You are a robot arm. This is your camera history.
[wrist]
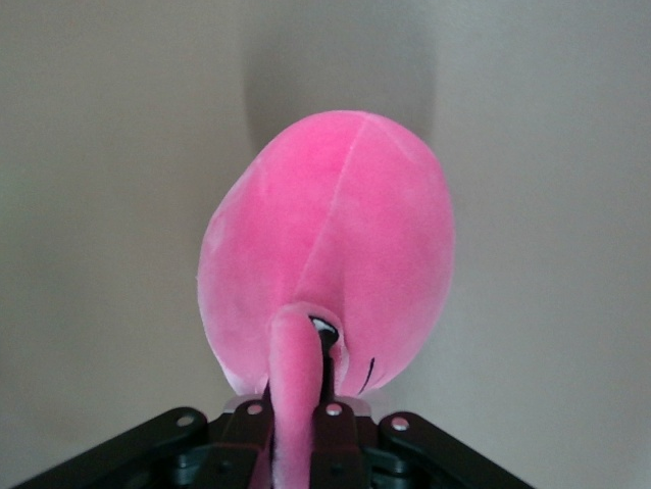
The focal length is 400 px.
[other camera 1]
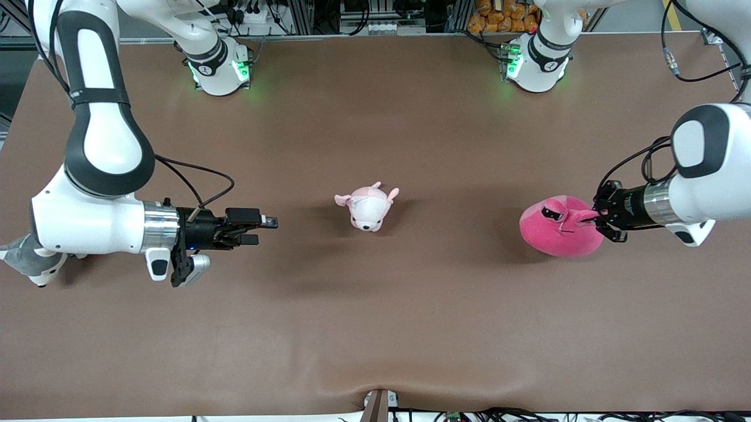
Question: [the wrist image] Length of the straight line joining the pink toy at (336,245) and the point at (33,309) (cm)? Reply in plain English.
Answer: A straight line from the pink toy at (336,245) to the point at (33,309) would be 52.7 cm long.

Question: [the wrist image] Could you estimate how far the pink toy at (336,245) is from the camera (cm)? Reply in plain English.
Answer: Looking through the camera, the pink toy at (336,245) is about 16.7 cm away.

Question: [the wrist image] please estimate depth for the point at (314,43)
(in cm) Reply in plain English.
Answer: The point at (314,43) lies at roughly 32.2 cm from the camera.

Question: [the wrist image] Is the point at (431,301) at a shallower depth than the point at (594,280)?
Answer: Yes.

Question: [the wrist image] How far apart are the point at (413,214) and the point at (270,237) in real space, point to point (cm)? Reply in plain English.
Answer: A string stretched from the point at (413,214) to the point at (270,237) would measure 6.9 cm.

